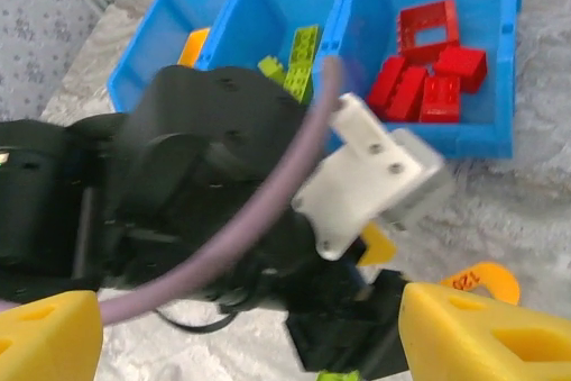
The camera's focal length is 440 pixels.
Say whether the arm needs to shift left or right to align with the small red square plastic brick at x=463, y=62.

right

How far apart sideways are the gripper tips and the orange tag at x=494, y=275, and in what direction?

0.184 m right

Need depth of the small red square plastic brick at x=463, y=62 from the camera.

0.427 m

